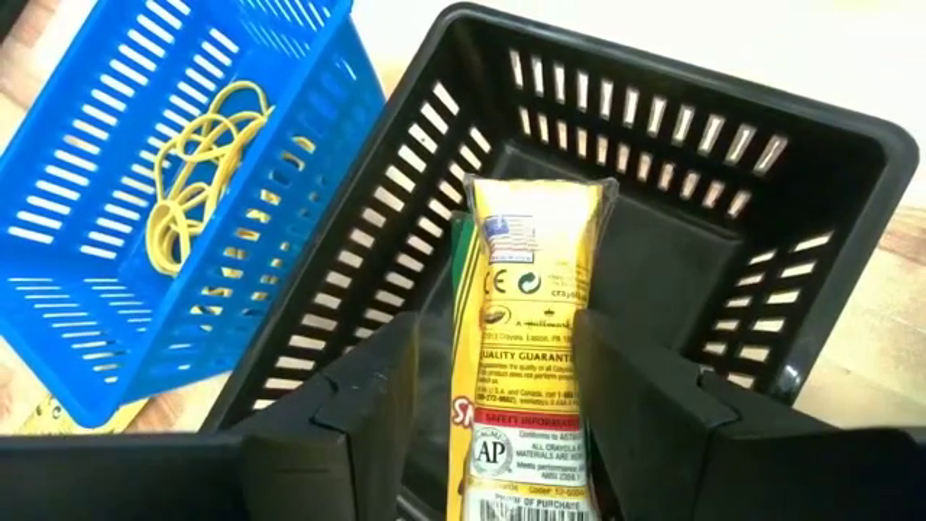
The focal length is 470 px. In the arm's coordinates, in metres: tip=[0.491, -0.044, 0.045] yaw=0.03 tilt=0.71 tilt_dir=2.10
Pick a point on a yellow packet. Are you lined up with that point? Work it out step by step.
Yellow packet: pixel (528, 333)
Going straight down, the gripper lands at: (508, 337)
Offset right in the image ≈ 0.004 m
Offset up in the image ≈ 0.001 m
Image right, in the arm's axes = (cos(yaw), sin(yaw)) = (cos(0.03), sin(0.03)) = (1.000, 0.030)
Image up, in the arm's axes = (-sin(yaw), cos(yaw)) = (-0.030, 1.000)
Move = offset right × image right + offset up × image up = 0.004 × (1.000, 0.030) + 0.001 × (-0.030, 1.000) = (0.004, 0.001) m
Target = tip + move = (0.491, -0.044) + (0.004, 0.001) = (0.495, -0.043) m
Distance to move = √(0.004² + 0.001²) = 0.004 m
Lined up (within 0.02 m)? 0.004 < 0.02, so yes
